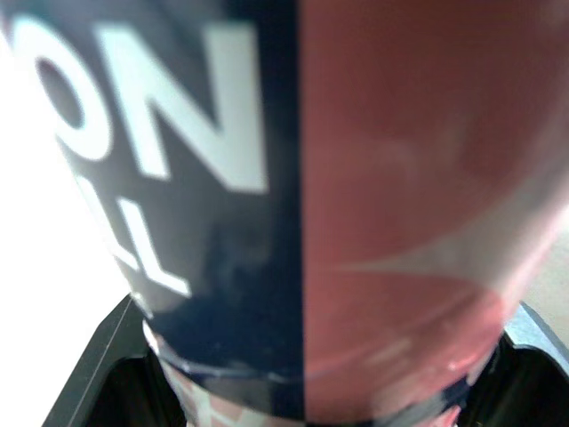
What depth would a depth sensor at the camera report for pixel x=516, y=332?
6.2 centimetres
Compute the norm of the vector from pixel x=315, y=200 to pixel x=157, y=398.
5.1 centimetres
what is distance between pixel x=510, y=378 and pixel x=313, y=131
5.9 centimetres
Of the two, pixel x=157, y=398 and pixel x=313, y=131, which is closest to the camera?
pixel x=313, y=131
closer to camera: pixel x=378, y=161 or pixel x=510, y=378?
pixel x=378, y=161
distance from pixel x=516, y=332 to pixel x=378, y=161?
4.8 centimetres
In this image, is pixel x=315, y=200 over 2 centimetres away from the camera? True or false?
true
